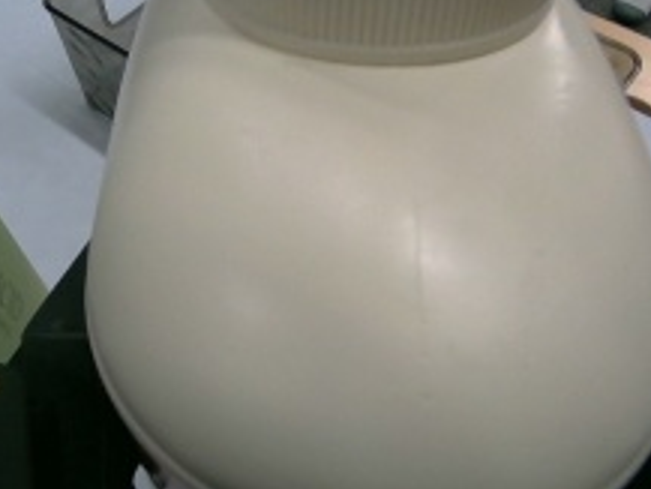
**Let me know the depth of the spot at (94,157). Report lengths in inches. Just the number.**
14.5

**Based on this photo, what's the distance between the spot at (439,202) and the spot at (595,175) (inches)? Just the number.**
0.7

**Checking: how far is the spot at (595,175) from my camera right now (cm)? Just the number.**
7.0

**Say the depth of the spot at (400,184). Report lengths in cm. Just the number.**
6.3

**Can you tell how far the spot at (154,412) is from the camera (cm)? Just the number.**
6.3

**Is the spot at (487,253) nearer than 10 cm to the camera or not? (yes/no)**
Yes

